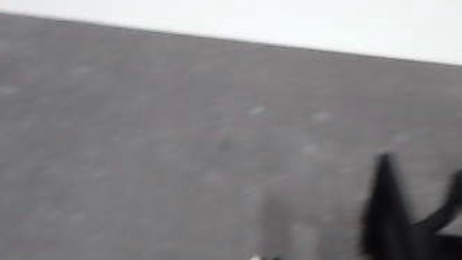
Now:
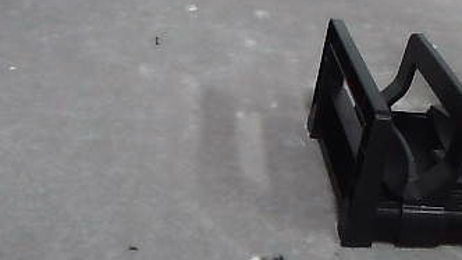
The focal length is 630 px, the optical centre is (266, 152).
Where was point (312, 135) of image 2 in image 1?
[363, 251]
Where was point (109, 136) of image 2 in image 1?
[179, 248]
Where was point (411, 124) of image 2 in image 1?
[458, 248]
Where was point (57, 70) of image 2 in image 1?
[137, 177]
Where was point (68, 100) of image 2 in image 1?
[145, 209]
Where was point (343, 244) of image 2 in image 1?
out of view
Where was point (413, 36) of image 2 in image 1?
[458, 173]
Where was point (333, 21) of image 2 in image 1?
[385, 153]
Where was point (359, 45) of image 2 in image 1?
[413, 152]
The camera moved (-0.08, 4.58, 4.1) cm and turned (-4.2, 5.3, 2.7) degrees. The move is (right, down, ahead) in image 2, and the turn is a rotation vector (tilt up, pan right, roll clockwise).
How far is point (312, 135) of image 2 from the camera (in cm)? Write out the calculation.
Same point in image 1: (363, 251)
Lens distortion: small
Corrected for the turn = (363, 251) rotated by (4.2, -5.3, -2.7) degrees = (307, 200)
Parallax in y = 200 - 135 = 65 px
Pixels from centre = 200 - 152 = 48 px
Depth = (focal length * move down - pixels from centre * move ahead) / parallax = (630 * 4.58 - 48 * 4.1) / 65 = (2885.4 - 196.8) / 65 = 2688.6 / 65 = 41.4 cm
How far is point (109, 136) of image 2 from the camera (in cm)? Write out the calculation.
Same point in image 1: (179, 248)
Lens distortion: small
Corrected for the turn = (179, 248) rotated by (4.2, -5.3, -2.7) degrees = (123, 208)
Parallax in y = 208 - 136 = 72 px
Pixels from centre = 208 - 152 = 56 px
Depth = (focal length * move down - pixels from centre * move ahead) / parallax = (630 * 4.58 - 56 * 4.1) / 72 = (2885.4 - 229.6) / 72 = 2655.8 / 72 = 36.9 cm
